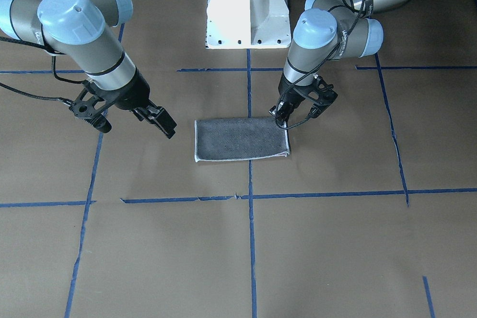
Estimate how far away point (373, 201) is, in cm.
84.4
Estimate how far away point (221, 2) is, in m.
1.02
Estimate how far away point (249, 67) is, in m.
0.99
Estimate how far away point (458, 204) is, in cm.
84.9
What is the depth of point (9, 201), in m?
0.81
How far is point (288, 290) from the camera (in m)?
0.75
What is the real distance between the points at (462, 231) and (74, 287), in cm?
91.6
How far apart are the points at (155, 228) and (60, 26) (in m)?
0.48
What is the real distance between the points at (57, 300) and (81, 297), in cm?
5.1
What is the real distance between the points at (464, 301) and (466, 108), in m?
0.54
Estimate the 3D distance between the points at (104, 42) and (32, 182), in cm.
52.1
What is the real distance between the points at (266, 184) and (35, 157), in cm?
59.8
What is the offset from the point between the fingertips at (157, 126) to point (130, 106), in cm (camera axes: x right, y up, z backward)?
-0.5, 2.6, 12.8
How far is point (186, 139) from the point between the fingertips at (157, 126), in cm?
14.6
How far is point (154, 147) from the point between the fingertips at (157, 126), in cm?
14.8
